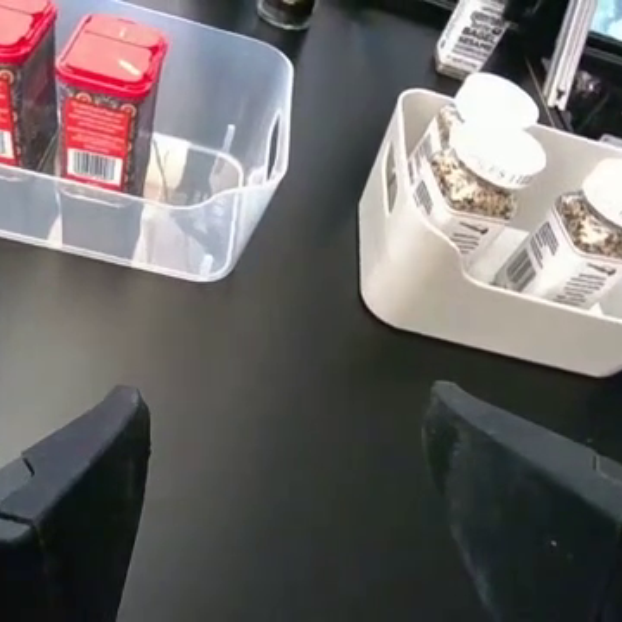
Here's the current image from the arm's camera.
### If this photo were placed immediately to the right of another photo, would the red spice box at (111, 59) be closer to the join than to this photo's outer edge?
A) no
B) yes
B

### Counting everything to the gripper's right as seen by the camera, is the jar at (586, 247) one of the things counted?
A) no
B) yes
B

